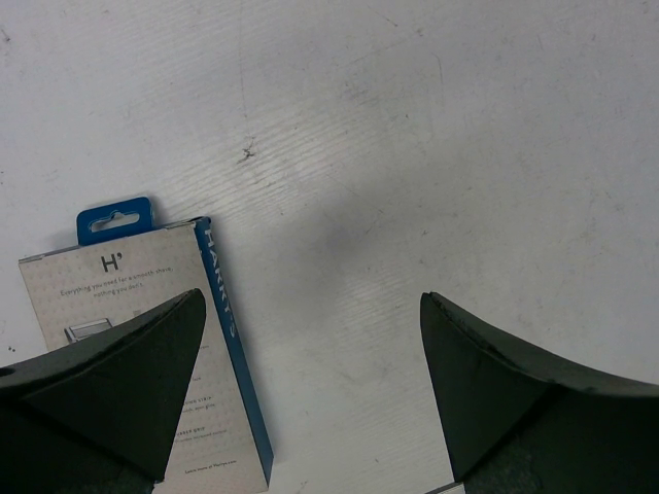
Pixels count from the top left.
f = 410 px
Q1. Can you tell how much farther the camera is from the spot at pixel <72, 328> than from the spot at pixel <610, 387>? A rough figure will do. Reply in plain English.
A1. I'd say 19 cm.

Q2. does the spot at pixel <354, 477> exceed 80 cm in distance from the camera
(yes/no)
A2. no

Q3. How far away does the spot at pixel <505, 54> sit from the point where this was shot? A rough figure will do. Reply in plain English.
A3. Roughly 26 cm.

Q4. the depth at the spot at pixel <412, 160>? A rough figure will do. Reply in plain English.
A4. Roughly 27 cm.

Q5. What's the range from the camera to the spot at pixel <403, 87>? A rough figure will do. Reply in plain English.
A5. Approximately 26 cm.

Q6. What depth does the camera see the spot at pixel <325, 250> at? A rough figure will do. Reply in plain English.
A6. 28 cm or so.

